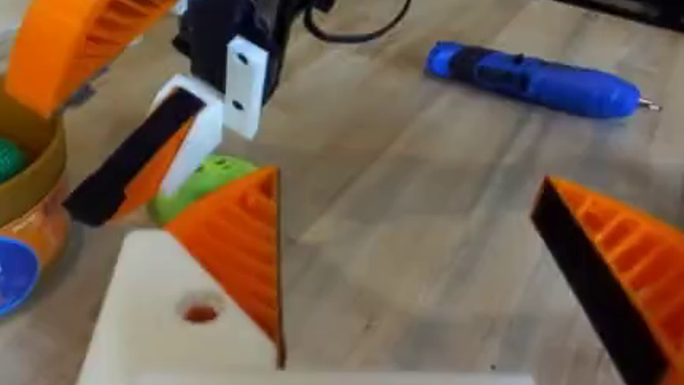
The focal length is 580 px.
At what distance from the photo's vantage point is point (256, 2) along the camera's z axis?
9.91 inches

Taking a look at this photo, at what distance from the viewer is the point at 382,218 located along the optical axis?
0.45 metres

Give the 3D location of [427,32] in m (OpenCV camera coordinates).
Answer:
(0.108, -0.206, 0.754)

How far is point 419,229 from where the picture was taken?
0.45 meters

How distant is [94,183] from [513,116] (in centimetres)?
45.3

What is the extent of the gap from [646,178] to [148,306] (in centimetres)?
53.5

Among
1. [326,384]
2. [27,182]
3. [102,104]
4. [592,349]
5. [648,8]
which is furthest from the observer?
[648,8]

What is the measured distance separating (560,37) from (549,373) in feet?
1.84

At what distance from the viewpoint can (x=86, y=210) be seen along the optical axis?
10.15 inches

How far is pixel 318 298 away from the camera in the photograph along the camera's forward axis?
0.38m

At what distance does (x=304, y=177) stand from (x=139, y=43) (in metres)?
0.29

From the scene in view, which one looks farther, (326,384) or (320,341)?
(320,341)

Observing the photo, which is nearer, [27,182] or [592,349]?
[27,182]

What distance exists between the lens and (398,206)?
0.46m

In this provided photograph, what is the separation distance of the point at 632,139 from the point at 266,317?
1.882 ft

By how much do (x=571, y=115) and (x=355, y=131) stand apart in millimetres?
236

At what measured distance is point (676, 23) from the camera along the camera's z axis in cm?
173.6

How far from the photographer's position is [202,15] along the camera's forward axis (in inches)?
10.49

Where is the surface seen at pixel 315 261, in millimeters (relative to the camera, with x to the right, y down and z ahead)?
(-19, 48, 403)

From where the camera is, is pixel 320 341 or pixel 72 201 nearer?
pixel 72 201

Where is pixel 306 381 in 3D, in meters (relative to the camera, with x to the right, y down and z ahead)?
(-0.006, 0.030, 0.093)

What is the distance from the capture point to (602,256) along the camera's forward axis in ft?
0.46

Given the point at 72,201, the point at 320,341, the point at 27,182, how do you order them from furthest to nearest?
1. the point at 320,341
2. the point at 27,182
3. the point at 72,201
